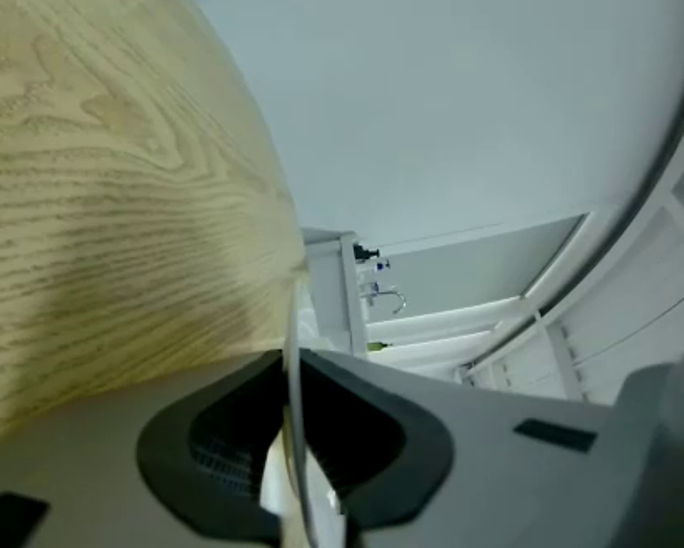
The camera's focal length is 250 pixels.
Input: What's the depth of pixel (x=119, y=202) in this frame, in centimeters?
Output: I'd say 7.5cm.
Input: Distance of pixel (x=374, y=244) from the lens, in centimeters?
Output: Pixel (x=374, y=244) sits about 116.3cm away.
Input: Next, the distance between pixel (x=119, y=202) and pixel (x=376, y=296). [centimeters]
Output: roughly 138.2cm
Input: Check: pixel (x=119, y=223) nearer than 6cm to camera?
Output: no
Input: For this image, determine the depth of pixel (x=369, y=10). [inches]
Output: 15.5in or so.
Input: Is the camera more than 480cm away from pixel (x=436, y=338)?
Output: no
